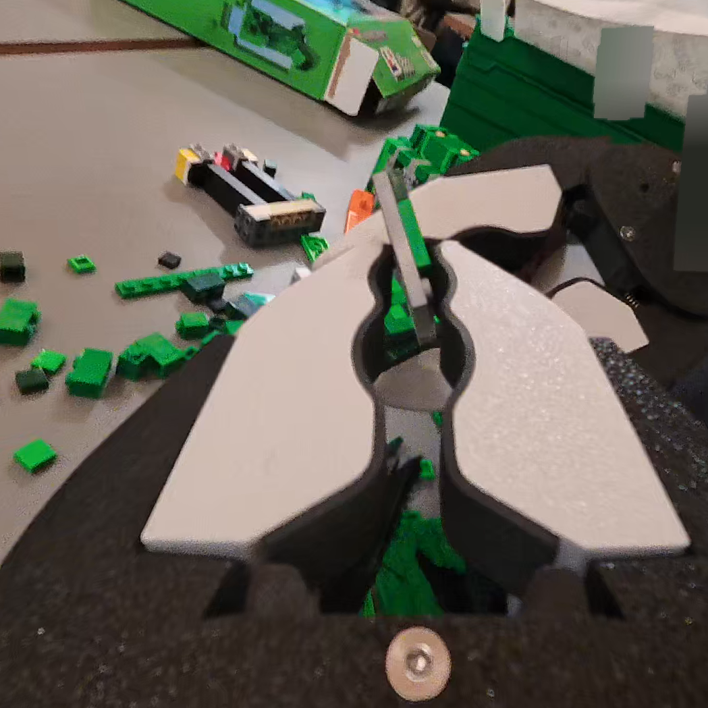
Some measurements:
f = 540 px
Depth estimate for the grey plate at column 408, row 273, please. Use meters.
Around 0.118 m
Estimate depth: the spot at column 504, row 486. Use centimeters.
Around 7.1 cm
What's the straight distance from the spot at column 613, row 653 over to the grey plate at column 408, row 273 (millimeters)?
Around 81 mm
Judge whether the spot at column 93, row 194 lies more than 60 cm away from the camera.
No
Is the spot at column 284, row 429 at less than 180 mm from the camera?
Yes
